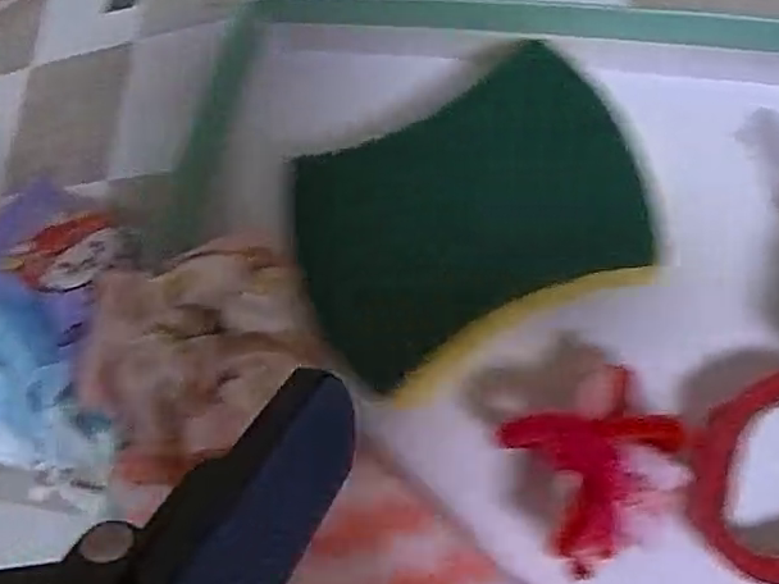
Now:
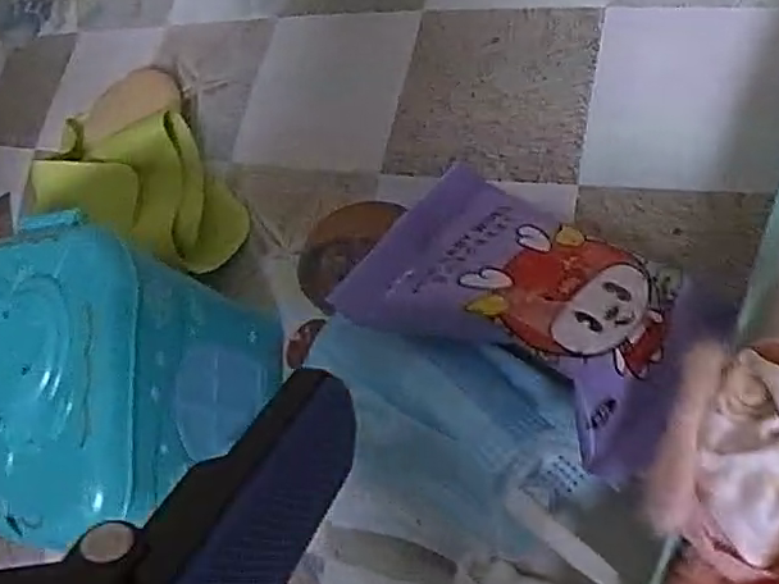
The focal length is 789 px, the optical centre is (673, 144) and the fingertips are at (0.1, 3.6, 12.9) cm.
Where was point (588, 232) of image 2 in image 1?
[103, 212]
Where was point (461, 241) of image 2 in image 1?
[14, 228]
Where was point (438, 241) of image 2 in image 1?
[2, 231]
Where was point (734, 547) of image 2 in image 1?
[138, 424]
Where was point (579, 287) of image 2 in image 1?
[71, 246]
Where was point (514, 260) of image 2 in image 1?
[40, 234]
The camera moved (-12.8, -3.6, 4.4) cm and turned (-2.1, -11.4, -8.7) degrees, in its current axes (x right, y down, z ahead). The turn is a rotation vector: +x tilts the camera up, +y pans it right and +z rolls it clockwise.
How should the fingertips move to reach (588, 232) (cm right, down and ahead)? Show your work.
In image 1: (103, 212)
Lens distortion: too large to triangulate
Estimated depth ~ 22.2 cm
Right of the camera = (x - centre x) * depth / focal length = (588 - 673) * 22.2 / 789 = -2.4 cm
Down from the camera = (y - centre y) * depth / focal length = (232 - 144) * 22.2 / 789 = 2.5 cm
Offset = (right, down, depth) - fingertips = (-2.4, 2.5, 22.2) - (0.1, 3.6, 12.9) = (-2.5, -1.1, 9.3) cm
Would the fingertips close on that exact spot? no
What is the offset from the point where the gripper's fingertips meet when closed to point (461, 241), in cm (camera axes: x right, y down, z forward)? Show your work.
In image 1: (14, 228)
Lens distortion: too large to triangulate
Estimated depth ~ 20.0 cm
Right of the camera = (x - centre x) * depth / focal length = (461 - 673) * 20.0 / 789 = -5.4 cm
Down from the camera = (y - centre y) * depth / focal length = (241 - 144) * 20.0 / 789 = 2.5 cm
Offset = (right, down, depth) - fingertips = (-5.4, 2.5, 20.0) - (0.1, 3.6, 12.9) = (-5.5, -1.1, 7.1) cm
Would the fingertips close on that exact spot? no
